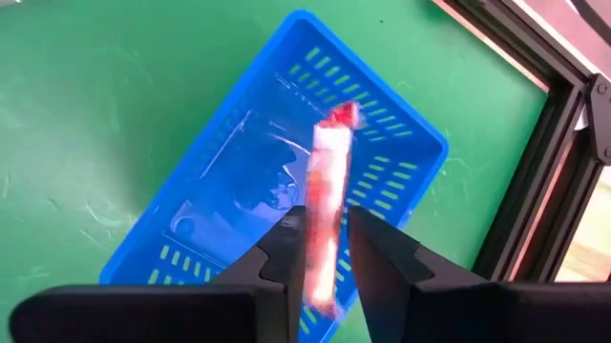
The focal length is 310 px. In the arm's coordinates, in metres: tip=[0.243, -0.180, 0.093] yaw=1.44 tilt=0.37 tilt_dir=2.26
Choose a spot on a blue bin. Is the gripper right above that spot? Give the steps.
Blue bin: at (285, 181)
Spot straight below the gripper: (334, 224)
Gap right in the image ≈ 0.004 m
Gap up in the image ≈ 0.003 m
Image right, in the arm's axes = (cos(yaw), sin(yaw)) = (cos(1.44), sin(1.44)) = (0.130, 0.991)
Image up, in the arm's axes = (-sin(yaw), cos(yaw)) = (-0.991, 0.130)
Move = gap right × image right + gap up × image up = 0.004 × (0.130, 0.991) + 0.003 × (-0.991, 0.130) = (-0.002, 0.004) m
Target = tip + move = (0.243, -0.180) + (-0.002, 0.004) = (0.241, -0.176) m
Length of the move = √((-0.002)² + 0.004²) = 0.004 m
Lined up (within 0.02 m)? 0.004 < 0.02, so yes
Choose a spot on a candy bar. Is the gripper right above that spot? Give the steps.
Candy bar: at (326, 206)
Spot straight below the gripper: (334, 224)
Gap right in the image ≈ -0.006 m
Gap up in the image ≈ 0.008 m
Image right, in the arm's axes = (cos(yaw), sin(yaw)) = (cos(1.44), sin(1.44)) = (0.130, 0.991)
Image up, in the arm's axes = (-sin(yaw), cos(yaw)) = (-0.991, 0.130)
Move = gap right × image right + gap up × image up = -0.006 × (0.130, 0.991) + 0.008 × (-0.991, 0.130) = (-0.009, -0.005) m
Target = tip + move = (0.243, -0.180) + (-0.009, -0.005) = (0.234, -0.185) m
Length of the move = √((-0.009)² + (-0.005)²) = 0.010 m
Lined up (within 0.02 m)? 0.010 < 0.02, so yes
